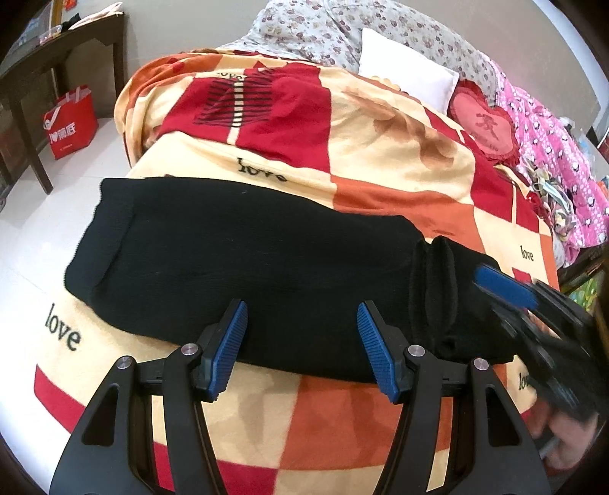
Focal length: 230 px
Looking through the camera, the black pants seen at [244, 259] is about 15.3 centimetres away.
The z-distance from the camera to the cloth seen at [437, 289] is 16.8 centimetres.
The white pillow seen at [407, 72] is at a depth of 56.2 centimetres.
